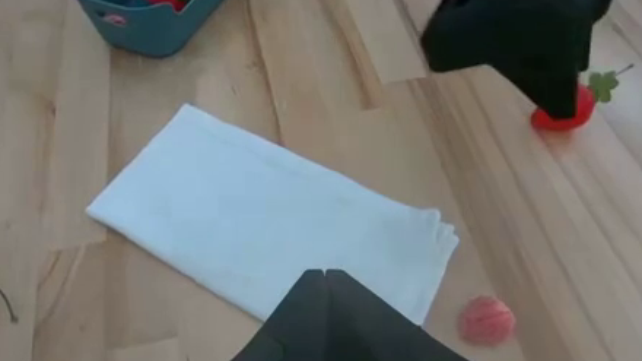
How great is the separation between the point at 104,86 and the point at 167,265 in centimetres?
19.0

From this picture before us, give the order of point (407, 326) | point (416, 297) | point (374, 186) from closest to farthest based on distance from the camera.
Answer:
point (407, 326) < point (416, 297) < point (374, 186)

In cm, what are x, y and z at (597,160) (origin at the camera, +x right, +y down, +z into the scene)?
(20.6, -1.5, 37.0)

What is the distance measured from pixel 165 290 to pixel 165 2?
0.763ft

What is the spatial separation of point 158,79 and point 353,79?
17.1cm

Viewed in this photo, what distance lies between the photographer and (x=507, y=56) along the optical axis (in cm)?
17.8

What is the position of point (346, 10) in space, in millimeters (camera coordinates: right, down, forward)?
(23, -163, 468)

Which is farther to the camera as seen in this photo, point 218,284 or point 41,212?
point 41,212

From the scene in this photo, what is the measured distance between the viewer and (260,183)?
13.51 inches

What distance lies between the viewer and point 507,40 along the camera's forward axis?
0.572 feet

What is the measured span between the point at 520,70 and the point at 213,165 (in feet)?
0.70

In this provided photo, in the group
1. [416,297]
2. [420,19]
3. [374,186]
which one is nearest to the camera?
[416,297]

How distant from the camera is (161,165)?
351 millimetres

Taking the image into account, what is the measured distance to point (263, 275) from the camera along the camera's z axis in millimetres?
304

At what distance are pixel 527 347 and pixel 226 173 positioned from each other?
22.8 cm

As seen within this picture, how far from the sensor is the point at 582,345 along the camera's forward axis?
0.29 m

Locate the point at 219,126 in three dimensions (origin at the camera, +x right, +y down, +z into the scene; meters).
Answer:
(-0.081, -0.042, 0.372)

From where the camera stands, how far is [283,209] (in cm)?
33.1

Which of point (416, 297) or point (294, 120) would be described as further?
point (294, 120)

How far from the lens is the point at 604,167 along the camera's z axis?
36.7 centimetres

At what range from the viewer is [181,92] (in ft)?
1.32

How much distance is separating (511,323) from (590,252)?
91 mm
